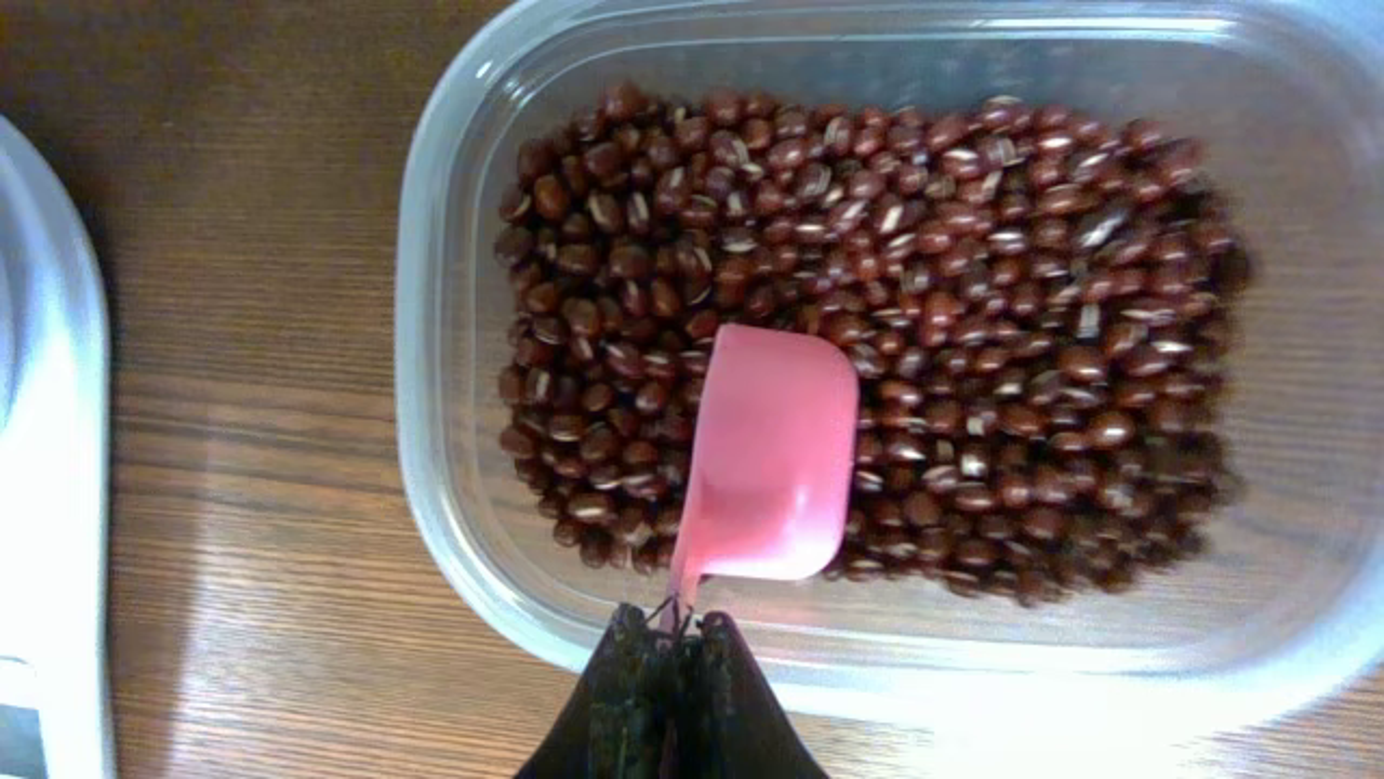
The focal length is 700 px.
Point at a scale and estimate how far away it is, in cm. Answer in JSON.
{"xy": [55, 336], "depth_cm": 18.7}
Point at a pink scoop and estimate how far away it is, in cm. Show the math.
Position in the image: (762, 531)
Opposite edges: (753, 577), (792, 333)
Span in the image = √((792 - 753)² + (577 - 333)²) = 247 px
Actual span ≈ 4.2 cm
Distance = focal length · actual span / span in the image = 700 · 4.2 / 247 = 11.9 cm
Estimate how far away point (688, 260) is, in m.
0.133
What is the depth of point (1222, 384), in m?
0.130
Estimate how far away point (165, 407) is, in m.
0.207
